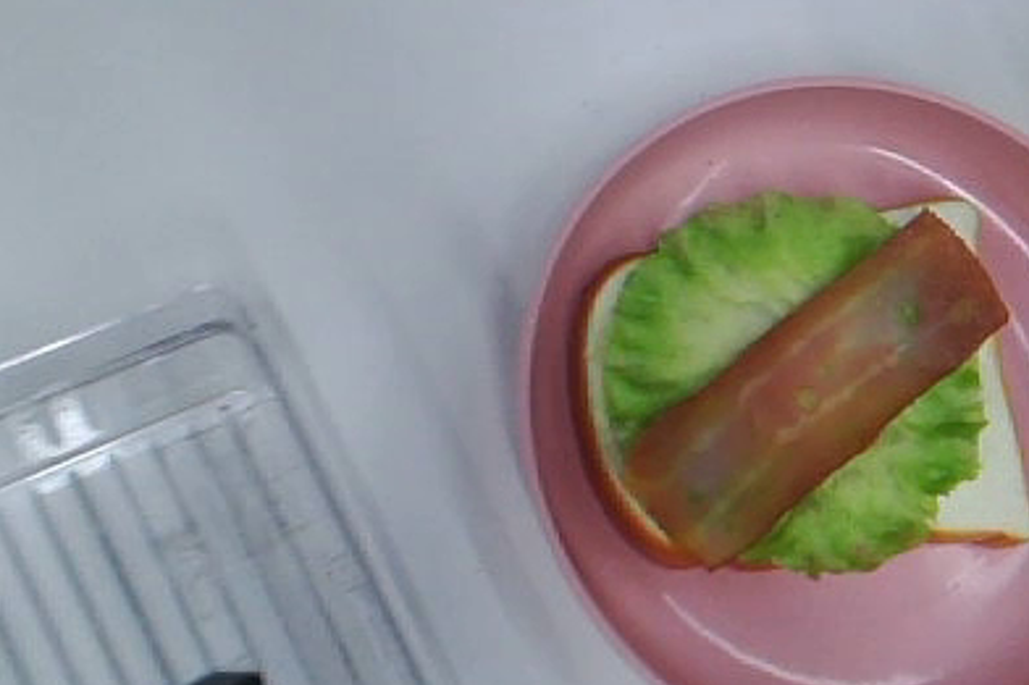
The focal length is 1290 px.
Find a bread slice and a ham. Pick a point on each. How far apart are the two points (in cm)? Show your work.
Bread slice: at (990, 510), depth ≈ 39.1 cm
Ham: at (815, 389), depth ≈ 37.4 cm
Difference in the image plane ≈ 6.6 cm
Depth difference = 39.1 - 37.4 = 1.7 cm
Total distance = √(difference in the image plane² + depth difference²) = √(6.6² + 1.7²) = 6.8 cm
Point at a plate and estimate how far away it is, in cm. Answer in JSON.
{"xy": [933, 660], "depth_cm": 39.8}
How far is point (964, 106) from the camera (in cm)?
40.2
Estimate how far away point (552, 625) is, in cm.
38.3
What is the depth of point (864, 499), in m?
0.38
